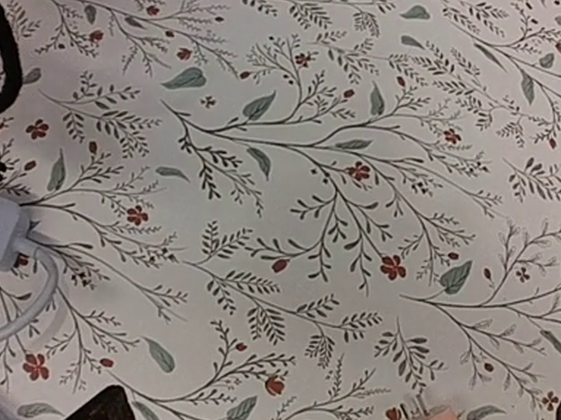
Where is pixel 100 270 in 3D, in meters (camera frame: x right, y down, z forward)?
(-0.119, 0.041, 0.316)

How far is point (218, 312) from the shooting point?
31.8 centimetres

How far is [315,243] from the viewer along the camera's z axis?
34.3 cm

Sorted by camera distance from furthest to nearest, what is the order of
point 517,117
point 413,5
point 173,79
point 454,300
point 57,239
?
point 413,5, point 517,117, point 173,79, point 454,300, point 57,239

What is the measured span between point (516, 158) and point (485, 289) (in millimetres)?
123

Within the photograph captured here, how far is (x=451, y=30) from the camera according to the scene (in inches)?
17.09

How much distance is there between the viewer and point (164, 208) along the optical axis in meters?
0.336

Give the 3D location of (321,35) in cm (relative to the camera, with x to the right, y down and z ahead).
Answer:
(3.3, -14.8, 40.7)

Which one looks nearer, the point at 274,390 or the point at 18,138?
the point at 274,390

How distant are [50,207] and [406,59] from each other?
0.312m

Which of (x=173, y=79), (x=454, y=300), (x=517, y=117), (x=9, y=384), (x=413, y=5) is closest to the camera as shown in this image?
(x=9, y=384)

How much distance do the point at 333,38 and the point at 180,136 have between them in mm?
158

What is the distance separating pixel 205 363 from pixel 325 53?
0.856 ft

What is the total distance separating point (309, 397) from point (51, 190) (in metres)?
0.222

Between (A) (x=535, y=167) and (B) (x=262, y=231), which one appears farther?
(A) (x=535, y=167)

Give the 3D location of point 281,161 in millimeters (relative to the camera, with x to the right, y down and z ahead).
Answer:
(1, -35, 361)

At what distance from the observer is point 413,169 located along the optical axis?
0.374 metres

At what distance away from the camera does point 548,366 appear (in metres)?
0.331

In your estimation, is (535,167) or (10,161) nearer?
(10,161)

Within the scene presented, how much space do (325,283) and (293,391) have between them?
76 millimetres

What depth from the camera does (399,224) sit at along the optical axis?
356mm

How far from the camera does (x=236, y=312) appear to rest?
0.319m

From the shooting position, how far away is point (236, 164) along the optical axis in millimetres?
355
